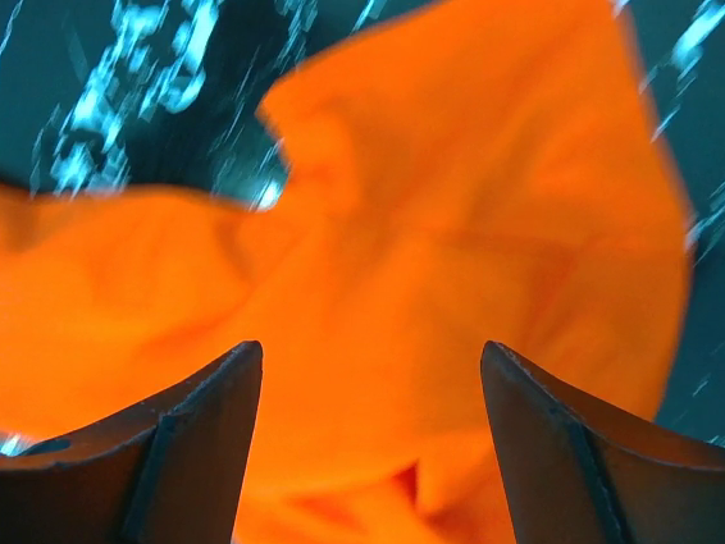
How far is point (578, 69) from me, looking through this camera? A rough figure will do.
Around 21 cm.
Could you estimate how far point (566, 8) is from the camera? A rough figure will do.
It's roughly 21 cm from the lens.
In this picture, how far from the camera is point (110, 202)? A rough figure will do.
Looks like 26 cm.
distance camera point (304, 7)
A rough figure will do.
About 23 cm from the camera.
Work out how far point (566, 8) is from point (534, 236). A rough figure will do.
That's roughly 10 cm.
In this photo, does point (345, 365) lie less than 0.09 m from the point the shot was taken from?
No
